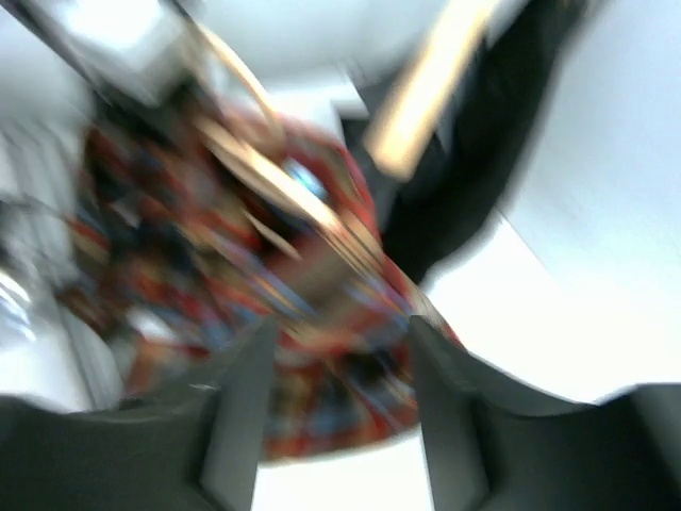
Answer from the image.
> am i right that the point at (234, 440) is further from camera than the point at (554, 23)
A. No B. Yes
A
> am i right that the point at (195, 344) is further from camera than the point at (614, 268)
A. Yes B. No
B
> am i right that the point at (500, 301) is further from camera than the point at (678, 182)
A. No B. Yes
B
